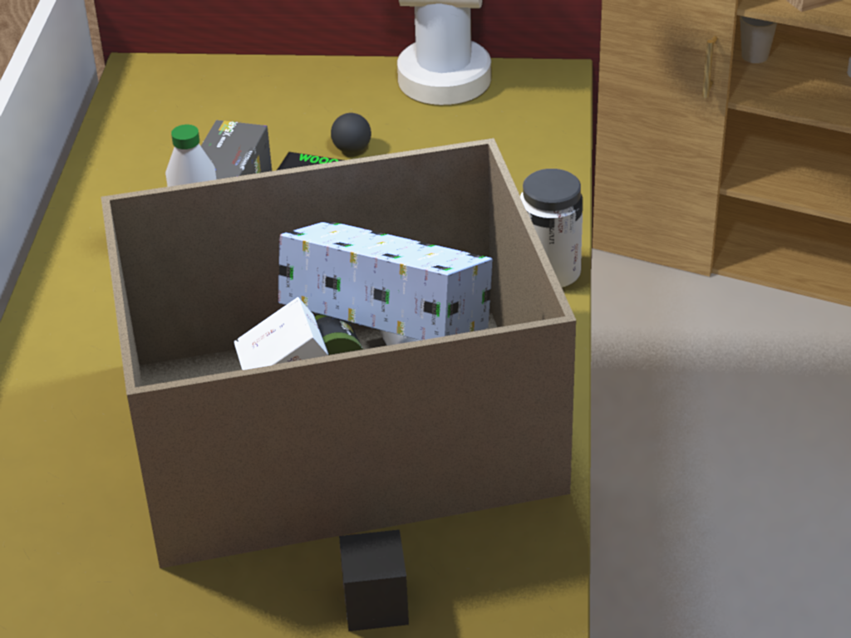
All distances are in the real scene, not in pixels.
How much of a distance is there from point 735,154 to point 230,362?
158.2 centimetres

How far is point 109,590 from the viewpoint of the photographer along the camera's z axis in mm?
1607

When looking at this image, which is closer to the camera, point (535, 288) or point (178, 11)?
point (535, 288)

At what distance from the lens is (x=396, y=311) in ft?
5.246

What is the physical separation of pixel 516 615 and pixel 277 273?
1.517ft

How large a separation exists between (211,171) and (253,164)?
0.389ft

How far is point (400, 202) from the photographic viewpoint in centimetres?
178.6

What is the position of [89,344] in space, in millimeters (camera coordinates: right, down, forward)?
(-365, 27, 1880)

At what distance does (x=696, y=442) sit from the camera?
9.442 ft

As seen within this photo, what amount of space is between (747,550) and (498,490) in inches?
44.63

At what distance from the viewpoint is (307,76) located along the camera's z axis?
228.9 centimetres

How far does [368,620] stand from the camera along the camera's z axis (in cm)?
155.5

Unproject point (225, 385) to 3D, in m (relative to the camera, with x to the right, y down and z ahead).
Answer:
(-0.173, 0.058, 1.503)

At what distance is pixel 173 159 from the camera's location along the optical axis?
6.225 feet

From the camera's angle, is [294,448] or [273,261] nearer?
[294,448]

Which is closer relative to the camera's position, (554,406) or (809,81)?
(554,406)

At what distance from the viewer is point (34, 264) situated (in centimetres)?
199.2

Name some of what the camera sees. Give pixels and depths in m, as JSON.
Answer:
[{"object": "block", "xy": [374, 580], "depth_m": 1.521}]
